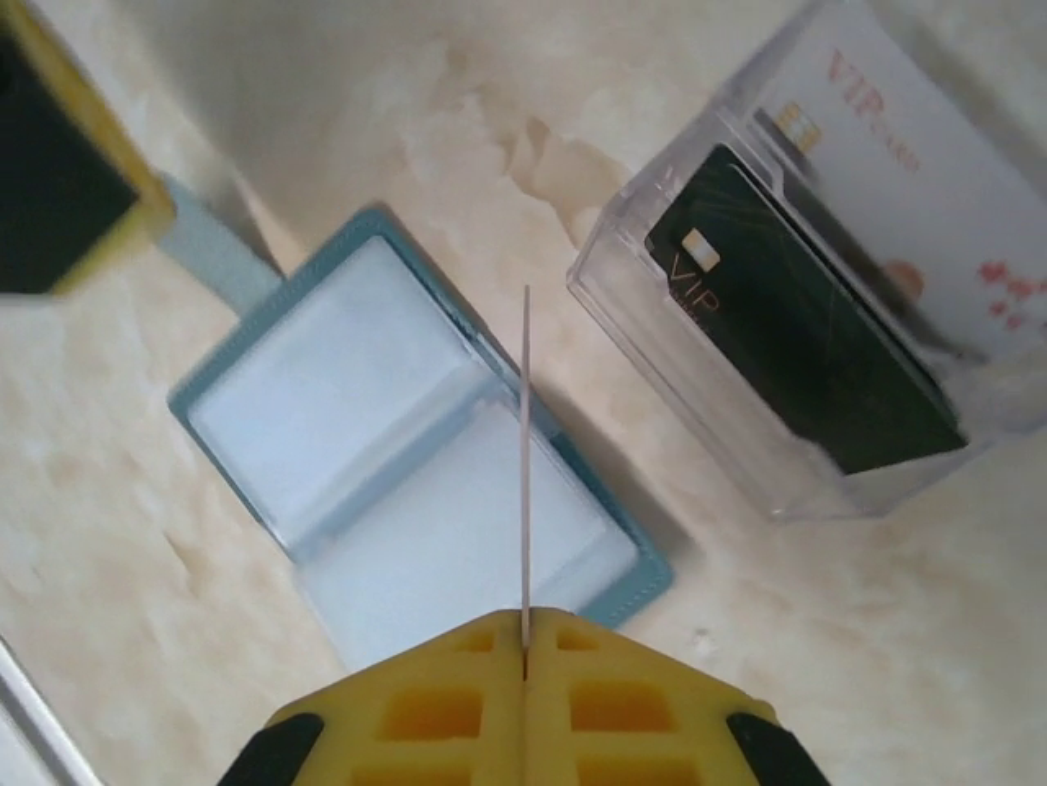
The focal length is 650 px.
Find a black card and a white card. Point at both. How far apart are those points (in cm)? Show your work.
Black card: at (802, 328), depth ≈ 16.2 cm
White card: at (916, 164), depth ≈ 14.4 cm
Gap in the image plane ≈ 4.0 cm
Depth gap = 16.2 − 14.4 = 1.8 cm
Straight-line distance = √(gap in the image plane² + depth gap²) = √(4.0² + 1.8²) = 4.4 cm
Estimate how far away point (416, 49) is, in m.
0.215
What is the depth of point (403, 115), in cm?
21.6
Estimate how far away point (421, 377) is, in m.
0.210
